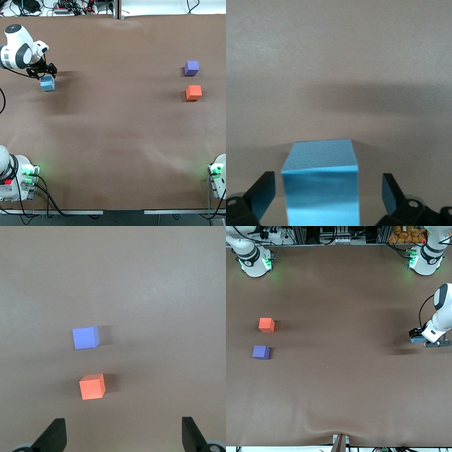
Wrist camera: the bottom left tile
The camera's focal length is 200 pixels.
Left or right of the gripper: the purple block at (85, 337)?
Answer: left
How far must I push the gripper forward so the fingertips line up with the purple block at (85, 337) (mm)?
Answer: approx. 410 millimeters
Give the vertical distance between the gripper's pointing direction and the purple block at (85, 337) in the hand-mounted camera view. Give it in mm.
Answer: up: 45 millimeters
